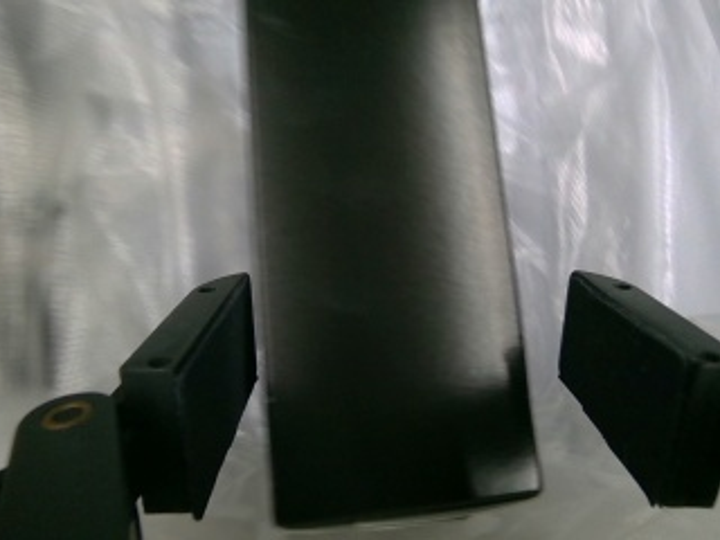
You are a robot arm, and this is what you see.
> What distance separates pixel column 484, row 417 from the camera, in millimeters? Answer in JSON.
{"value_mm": 81}
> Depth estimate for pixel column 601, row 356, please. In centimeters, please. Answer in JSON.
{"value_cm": 8.3}
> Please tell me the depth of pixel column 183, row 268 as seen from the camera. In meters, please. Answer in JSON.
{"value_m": 0.124}
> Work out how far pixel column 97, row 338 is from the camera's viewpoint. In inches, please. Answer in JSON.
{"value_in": 4.4}
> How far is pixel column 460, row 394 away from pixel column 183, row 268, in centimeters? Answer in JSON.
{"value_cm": 7.7}
